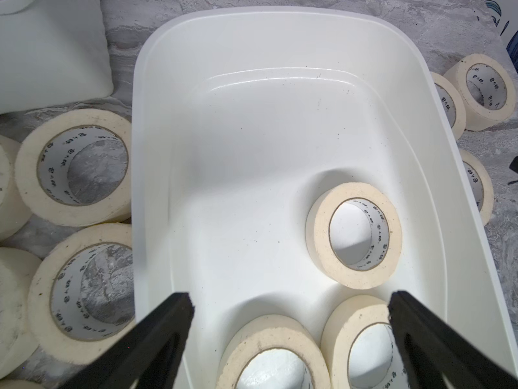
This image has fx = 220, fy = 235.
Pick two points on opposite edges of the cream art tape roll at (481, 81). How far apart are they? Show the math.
Actual size ≈ 11.6 cm
Edges: (468, 55), (496, 123)
Size in pixels = √((496 − 468)² + (123 − 55)²) = 74 px
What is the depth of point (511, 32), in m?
0.48
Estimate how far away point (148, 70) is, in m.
0.20
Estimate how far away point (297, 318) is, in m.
0.26
